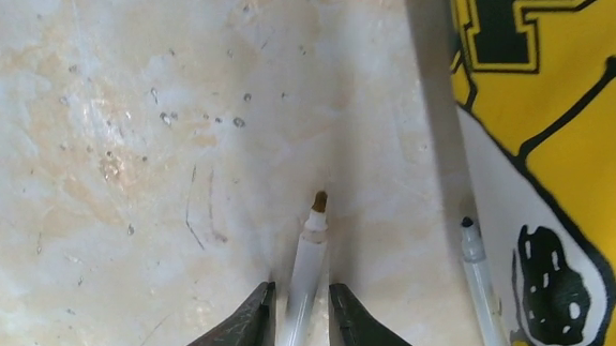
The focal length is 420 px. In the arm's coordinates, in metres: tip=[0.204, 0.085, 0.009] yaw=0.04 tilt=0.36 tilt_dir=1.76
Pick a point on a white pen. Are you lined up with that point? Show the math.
White pen: pixel (312, 241)
Where the gripper would land: (303, 285)
Error right in the image ≈ 0.003 m
Error up in the image ≈ 0.019 m
Image right, in the arm's axes = (cos(yaw), sin(yaw)) = (cos(0.04), sin(0.04)) = (0.999, 0.040)
Image up, in the arm's axes = (-sin(yaw), cos(yaw)) = (-0.040, 0.999)
Move = error right × image right + error up × image up = 0.003 × (0.999, 0.040) + 0.019 × (-0.040, 0.999) = (0.002, 0.019) m
New position = tip + move = (0.204, 0.085) + (0.002, 0.019) = (0.206, 0.104) m
Length of the move = √(0.002² + 0.019²) = 0.019 m
Lined up (within 0.02 m)? 0.019 < 0.02, so yes
